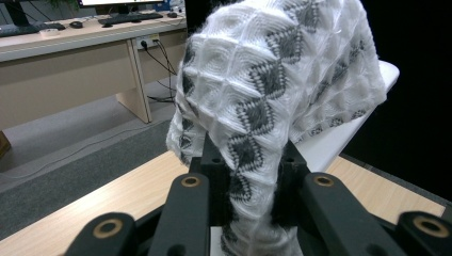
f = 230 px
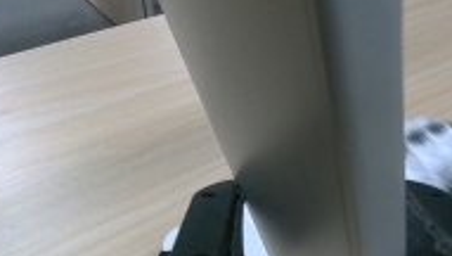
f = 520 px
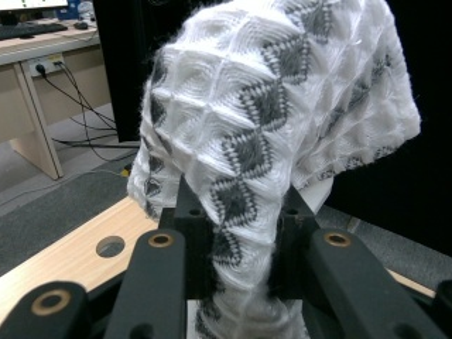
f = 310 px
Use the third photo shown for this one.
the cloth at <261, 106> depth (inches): 3
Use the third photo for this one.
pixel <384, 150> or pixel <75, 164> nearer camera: pixel <384, 150>
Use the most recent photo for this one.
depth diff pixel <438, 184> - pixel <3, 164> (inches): -32
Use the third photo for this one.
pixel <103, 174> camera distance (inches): 69
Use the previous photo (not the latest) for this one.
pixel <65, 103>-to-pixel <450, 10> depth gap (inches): 5
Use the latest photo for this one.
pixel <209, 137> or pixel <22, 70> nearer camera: pixel <209, 137>
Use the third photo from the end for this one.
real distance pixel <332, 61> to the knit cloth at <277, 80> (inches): 1
